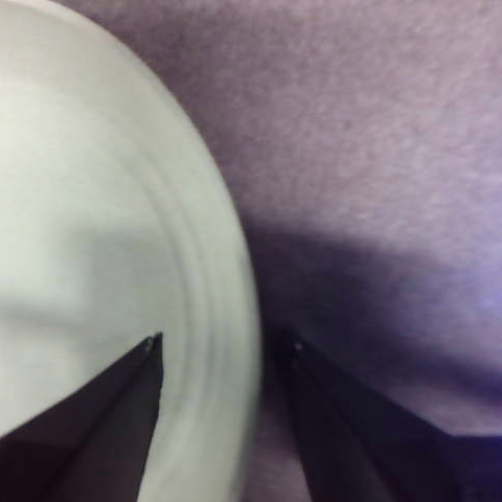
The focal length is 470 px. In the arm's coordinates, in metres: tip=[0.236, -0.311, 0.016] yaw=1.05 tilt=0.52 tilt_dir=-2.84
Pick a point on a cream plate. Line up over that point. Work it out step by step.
Cream plate: at (61, 225)
Going straight down, the gripper lands at: (222, 347)
Gap right in the picture ≈ -0.049 m
Gap up in the picture ≈ 0.035 m
Picture right, in the arm's axes = (cos(yaw), sin(yaw)) = (cos(1.05), sin(1.05)) = (0.498, 0.867)
Picture up, in the arm's axes = (-sin(yaw), cos(yaw)) = (-0.867, 0.498)
Move = gap right × picture right + gap up × picture up = -0.049 × (0.498, 0.867) + 0.035 × (-0.867, 0.498) = (-0.055, -0.025) m
Goal = tip + move = (0.236, -0.311) + (-0.055, -0.025) = (0.181, -0.336) m
Length of the move = √((-0.055)² + (-0.025)²) = 0.060 m
Lined up before moving (within 0.02 m)? 0.060 ≥ 0.02, so no
